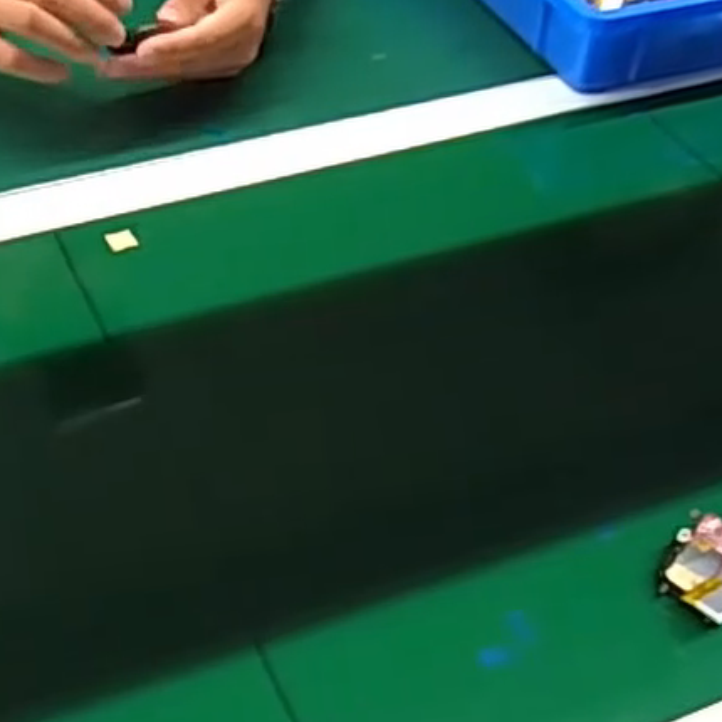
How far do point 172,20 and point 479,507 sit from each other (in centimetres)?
105.2

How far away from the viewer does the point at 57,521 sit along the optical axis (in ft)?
2.948

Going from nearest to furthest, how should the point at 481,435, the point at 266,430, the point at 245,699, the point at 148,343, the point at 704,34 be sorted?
the point at 245,699 < the point at 704,34 < the point at 148,343 < the point at 266,430 < the point at 481,435

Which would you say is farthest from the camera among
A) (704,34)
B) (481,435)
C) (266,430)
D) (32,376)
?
(481,435)

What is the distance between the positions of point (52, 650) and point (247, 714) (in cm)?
52.4

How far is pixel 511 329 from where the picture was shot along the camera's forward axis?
1573 mm

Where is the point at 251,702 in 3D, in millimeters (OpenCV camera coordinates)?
(-45, 139, 417)

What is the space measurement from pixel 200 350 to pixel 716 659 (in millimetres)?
652

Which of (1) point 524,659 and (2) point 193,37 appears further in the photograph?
(2) point 193,37

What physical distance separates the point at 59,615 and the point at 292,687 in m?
0.527

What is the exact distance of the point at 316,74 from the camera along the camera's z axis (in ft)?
2.510

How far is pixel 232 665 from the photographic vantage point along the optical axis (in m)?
0.428

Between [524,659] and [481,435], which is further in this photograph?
[481,435]

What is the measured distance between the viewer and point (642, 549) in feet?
1.593

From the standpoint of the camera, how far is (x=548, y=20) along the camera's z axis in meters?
0.755

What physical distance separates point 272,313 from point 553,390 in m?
0.656

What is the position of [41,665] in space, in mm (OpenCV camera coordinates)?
(-274, 261, 868)

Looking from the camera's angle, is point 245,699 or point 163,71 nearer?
point 245,699

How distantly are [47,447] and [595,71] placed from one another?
52.5 cm

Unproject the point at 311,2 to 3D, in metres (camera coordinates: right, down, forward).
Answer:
(-0.039, -0.271, 0.831)

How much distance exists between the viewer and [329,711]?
1.379ft

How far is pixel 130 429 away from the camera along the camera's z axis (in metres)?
0.951

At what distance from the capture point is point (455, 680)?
17.31 inches
